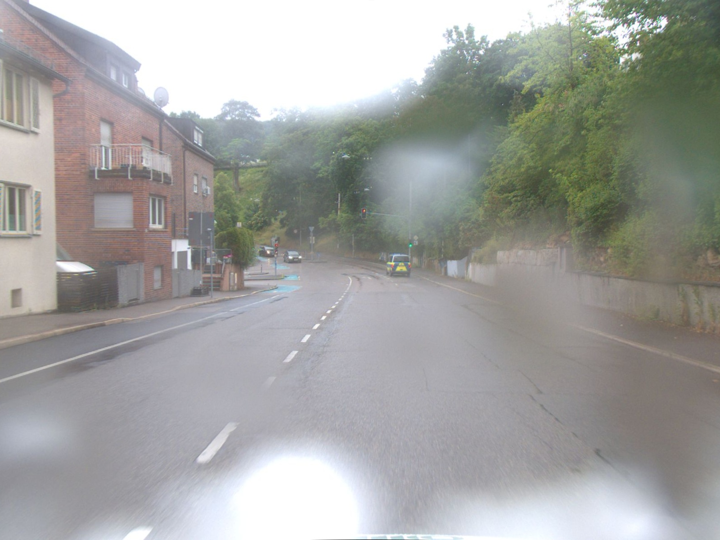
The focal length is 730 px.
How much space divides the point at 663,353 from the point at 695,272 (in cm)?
512

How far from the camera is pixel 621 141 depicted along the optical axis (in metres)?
21.8

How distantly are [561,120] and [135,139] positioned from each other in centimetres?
1903

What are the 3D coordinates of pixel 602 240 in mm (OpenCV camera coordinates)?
(8021, -916, 23952)

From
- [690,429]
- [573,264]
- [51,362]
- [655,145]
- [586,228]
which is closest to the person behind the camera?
[690,429]

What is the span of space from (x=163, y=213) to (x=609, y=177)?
17859 mm

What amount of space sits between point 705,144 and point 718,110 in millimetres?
652

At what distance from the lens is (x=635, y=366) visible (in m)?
11.5

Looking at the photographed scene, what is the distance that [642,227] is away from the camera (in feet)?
65.6

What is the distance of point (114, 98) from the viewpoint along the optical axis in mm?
30036

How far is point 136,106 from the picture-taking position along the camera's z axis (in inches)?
1284

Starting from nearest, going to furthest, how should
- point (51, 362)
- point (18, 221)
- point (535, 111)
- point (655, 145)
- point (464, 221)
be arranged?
point (51, 362) < point (655, 145) < point (18, 221) < point (535, 111) < point (464, 221)

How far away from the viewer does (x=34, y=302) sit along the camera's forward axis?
788 inches

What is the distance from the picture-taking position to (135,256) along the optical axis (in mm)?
27656

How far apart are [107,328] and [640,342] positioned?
11.9 metres

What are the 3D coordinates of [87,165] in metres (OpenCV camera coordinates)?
(-10.19, -3.71, 27.25)

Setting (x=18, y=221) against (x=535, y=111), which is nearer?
(x=18, y=221)

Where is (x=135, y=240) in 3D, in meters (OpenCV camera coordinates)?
(-8.52, -1.05, 27.64)

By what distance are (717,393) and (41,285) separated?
17594 mm

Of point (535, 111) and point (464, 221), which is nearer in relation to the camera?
point (535, 111)

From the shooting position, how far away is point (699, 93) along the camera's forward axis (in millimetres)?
14572

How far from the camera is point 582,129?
29.8 meters

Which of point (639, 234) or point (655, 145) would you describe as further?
point (639, 234)
